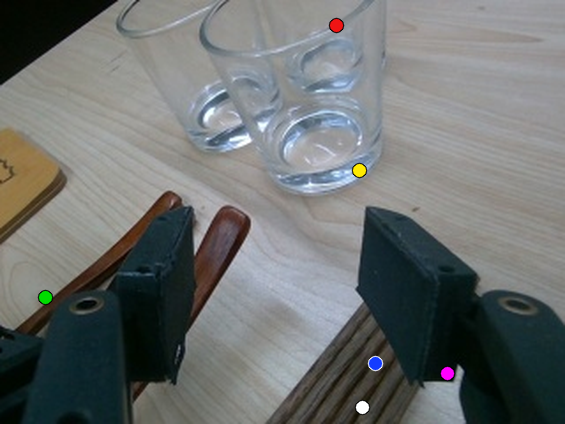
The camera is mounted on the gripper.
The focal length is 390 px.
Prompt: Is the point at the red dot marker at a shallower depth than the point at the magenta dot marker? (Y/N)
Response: N

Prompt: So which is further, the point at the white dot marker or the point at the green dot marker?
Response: the point at the green dot marker

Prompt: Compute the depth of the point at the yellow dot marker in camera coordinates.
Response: 7.6 in

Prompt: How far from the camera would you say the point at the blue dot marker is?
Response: 5.4 in

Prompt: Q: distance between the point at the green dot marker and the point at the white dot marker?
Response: 6.9 in

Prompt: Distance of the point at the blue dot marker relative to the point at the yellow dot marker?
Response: 3.6 in

